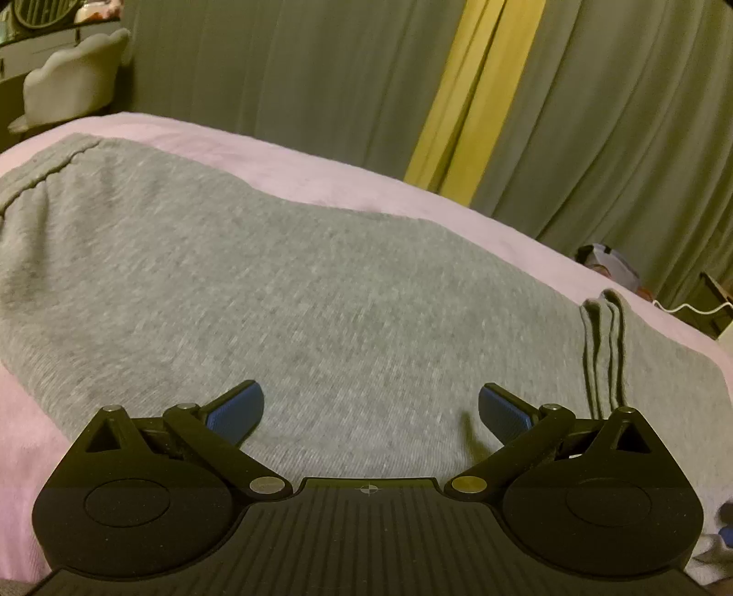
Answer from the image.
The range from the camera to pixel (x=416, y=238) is 262 millimetres.
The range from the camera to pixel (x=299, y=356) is 177 millimetres.
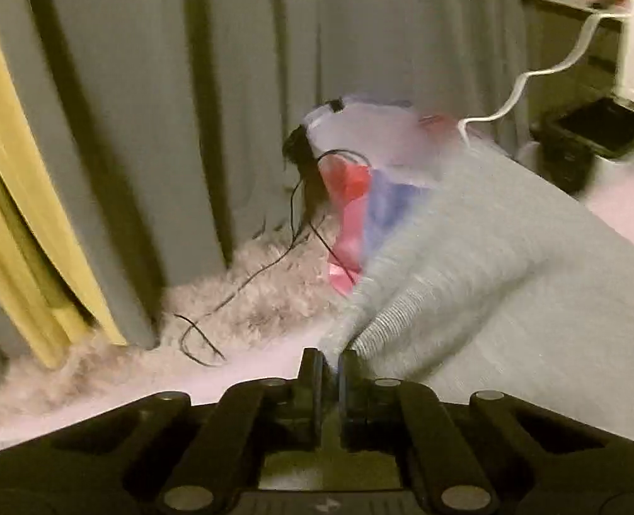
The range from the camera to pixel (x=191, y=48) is 718 millimetres.
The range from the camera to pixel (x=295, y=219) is 951 millimetres.
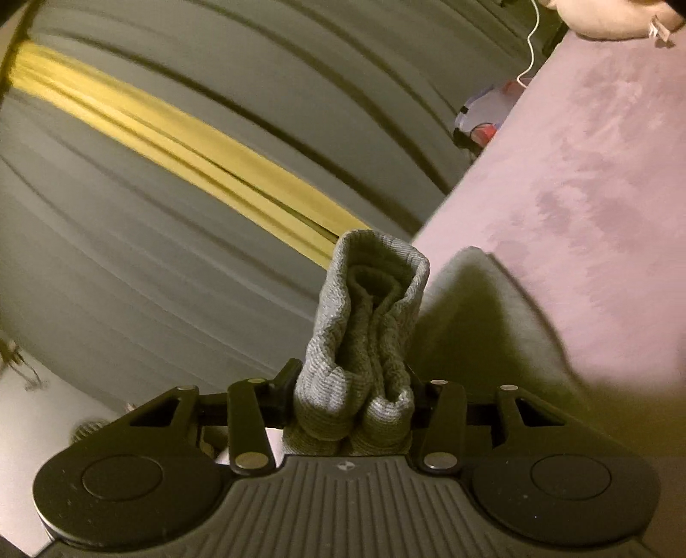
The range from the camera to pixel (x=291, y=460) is 57 millimetres.
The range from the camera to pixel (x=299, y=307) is 1244 millimetres.
